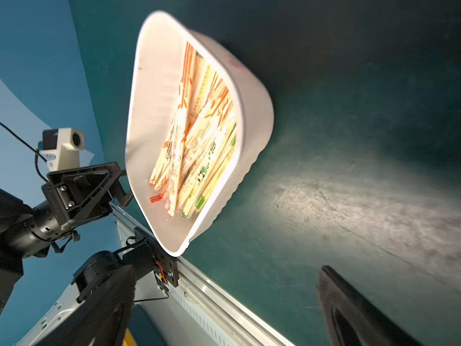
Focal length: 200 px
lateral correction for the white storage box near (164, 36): Left
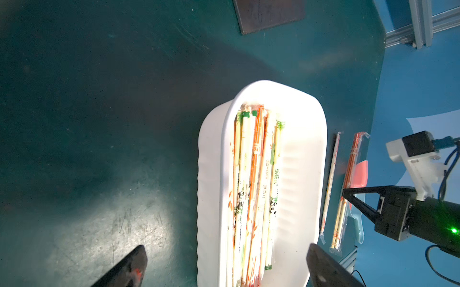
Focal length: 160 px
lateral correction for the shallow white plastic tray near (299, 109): Right
